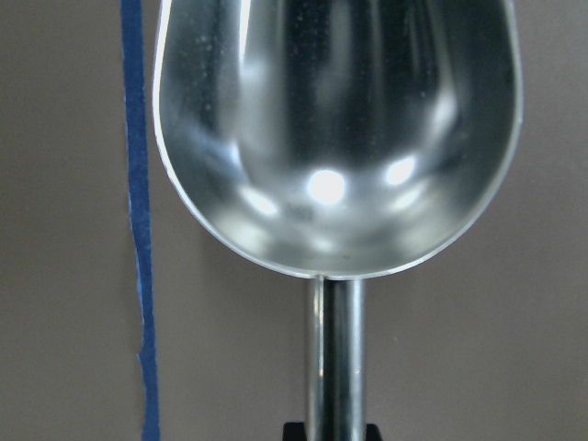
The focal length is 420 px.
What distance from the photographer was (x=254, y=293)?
0.673 ft

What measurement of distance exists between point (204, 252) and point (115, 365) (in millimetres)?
76

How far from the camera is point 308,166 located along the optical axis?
14.5cm

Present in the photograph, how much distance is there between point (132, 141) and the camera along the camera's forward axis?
197mm

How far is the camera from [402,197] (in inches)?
5.57

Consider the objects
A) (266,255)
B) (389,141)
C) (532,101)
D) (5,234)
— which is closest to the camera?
(266,255)

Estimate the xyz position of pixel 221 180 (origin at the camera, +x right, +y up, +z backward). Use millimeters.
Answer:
(-23, 12, -135)

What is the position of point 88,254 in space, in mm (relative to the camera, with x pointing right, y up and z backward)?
(-101, -17, -207)

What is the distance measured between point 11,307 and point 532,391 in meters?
0.26

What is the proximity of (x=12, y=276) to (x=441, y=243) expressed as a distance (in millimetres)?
204

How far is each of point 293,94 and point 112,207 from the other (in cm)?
10.9

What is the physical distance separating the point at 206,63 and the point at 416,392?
17.7cm

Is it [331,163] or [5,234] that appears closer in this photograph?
[331,163]

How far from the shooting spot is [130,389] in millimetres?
217

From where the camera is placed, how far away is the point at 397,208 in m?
0.14

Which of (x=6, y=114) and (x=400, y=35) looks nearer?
(x=400, y=35)

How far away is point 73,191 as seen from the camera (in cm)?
20.3

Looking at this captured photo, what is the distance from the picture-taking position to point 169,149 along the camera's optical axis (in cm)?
12.6

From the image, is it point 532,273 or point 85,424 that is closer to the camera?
point 532,273

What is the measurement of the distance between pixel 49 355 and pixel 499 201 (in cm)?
23.3

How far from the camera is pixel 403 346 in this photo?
0.21m

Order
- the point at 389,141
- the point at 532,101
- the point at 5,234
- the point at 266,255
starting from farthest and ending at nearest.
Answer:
the point at 5,234, the point at 532,101, the point at 389,141, the point at 266,255

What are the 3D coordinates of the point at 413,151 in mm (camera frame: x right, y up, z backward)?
(40, 23, -143)
